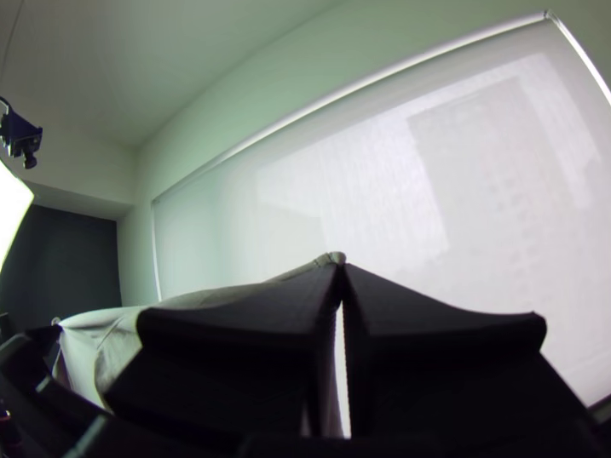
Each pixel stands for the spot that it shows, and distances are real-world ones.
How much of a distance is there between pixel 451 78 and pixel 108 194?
4.948ft

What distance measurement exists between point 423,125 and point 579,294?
588mm

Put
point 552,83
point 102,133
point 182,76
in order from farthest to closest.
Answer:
point 102,133
point 182,76
point 552,83

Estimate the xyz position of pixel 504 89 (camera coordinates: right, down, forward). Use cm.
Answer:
(48.5, -33.4, 53.5)

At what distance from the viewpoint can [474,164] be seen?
584 mm

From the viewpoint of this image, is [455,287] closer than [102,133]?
Yes

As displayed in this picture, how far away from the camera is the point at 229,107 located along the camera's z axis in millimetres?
946

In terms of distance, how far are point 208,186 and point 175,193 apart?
206mm

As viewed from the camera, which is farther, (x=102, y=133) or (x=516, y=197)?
(x=102, y=133)

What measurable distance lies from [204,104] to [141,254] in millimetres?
740

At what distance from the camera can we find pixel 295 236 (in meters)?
0.811

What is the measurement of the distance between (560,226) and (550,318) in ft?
0.732

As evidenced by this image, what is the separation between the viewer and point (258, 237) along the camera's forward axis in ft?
2.858

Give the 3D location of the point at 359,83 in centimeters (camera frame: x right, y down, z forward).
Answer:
(13.7, -38.8, 70.2)

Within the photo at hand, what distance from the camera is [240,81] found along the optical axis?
0.933m

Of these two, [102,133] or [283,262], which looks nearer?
[283,262]

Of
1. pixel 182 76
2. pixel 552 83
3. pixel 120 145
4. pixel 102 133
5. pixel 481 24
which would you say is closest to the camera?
pixel 552 83

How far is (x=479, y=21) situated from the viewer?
52.6 cm

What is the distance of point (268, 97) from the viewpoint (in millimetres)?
854

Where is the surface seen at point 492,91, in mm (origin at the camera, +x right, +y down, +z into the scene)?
(456, -331, 551)

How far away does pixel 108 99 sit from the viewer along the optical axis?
949 mm

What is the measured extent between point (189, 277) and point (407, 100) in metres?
0.938

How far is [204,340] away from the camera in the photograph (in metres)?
0.041
